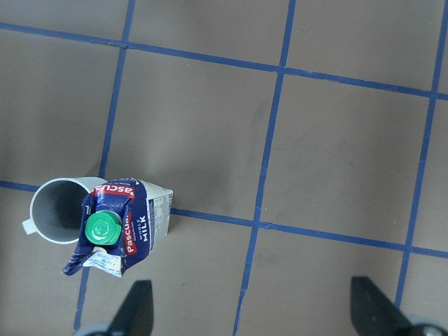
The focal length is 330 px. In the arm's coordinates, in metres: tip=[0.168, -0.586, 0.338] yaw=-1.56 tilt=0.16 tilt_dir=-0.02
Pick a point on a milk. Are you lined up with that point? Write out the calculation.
Milk: at (119, 228)
Going straight down, the gripper lands at: (233, 216)
Gap right in the picture ≈ -0.108 m
Gap up in the picture ≈ 0.011 m, after correcting for the viewing angle (in raw pixels, the point is below the landing spot)
Picture right, in the arm's axes = (cos(yaw), sin(yaw)) = (cos(-1.56), sin(-1.56)) = (0.011, -1.000)
Picture up, in the arm's axes = (-sin(yaw), cos(yaw)) = (1.000, 0.011)
Move = gap right · picture right + gap up · picture up = -0.108 · (0.011, -1.000) + 0.011 · (1.000, 0.011) = (0.010, 0.108) m
Target = tip + move = (0.168, -0.586) + (0.010, 0.108) = (0.178, -0.478) m
Length of the move = √(0.010² + 0.108²) = 0.108 m
Lined up (within 0.02 m)? 0.108 ≥ 0.02, so no
